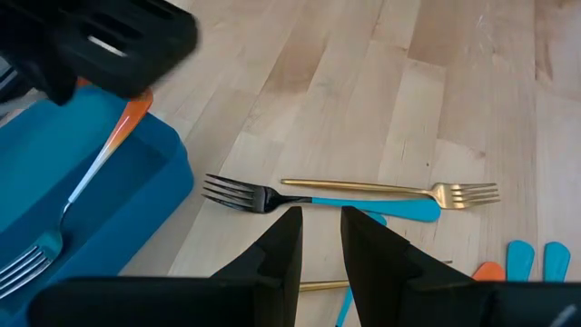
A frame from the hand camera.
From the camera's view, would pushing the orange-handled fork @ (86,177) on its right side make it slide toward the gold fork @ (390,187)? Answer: No.
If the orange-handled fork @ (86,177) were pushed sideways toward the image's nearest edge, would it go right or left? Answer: Left.
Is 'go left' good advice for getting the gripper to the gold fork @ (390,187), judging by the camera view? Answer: No.
